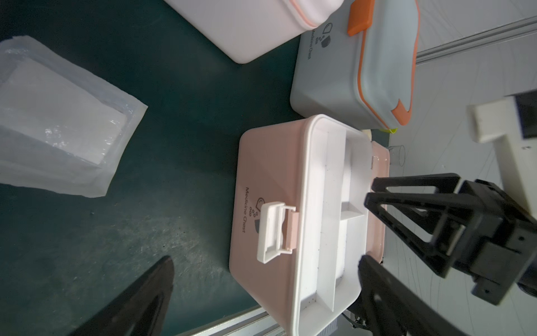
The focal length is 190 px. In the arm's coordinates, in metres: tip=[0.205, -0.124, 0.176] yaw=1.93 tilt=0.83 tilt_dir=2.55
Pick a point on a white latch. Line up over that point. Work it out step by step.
White latch: at (271, 247)
Where the gripper would land: (171, 207)
Gap right in the picture: about 0.052 m
Gap up in the picture: about -0.022 m
Picture right, in the arm's axes = (cos(yaw), sin(yaw)) = (cos(1.93), sin(1.93)) = (-0.352, 0.936)
Picture up, in the arm's axes = (-sin(yaw), cos(yaw)) = (-0.936, -0.352)
Move = gap right * picture right + gap up * picture up = 0.052 * (-0.352, 0.936) + (-0.022) * (-0.936, -0.352) = (0.002, 0.056) m
New position = tip + move = (0.205, -0.124) + (0.002, 0.056) = (0.207, -0.068) m
Length of the move = sqrt(0.002^2 + 0.056^2) = 0.056 m
Lined up to begin with (within 0.02 m)? 0.056 >= 0.02, so no
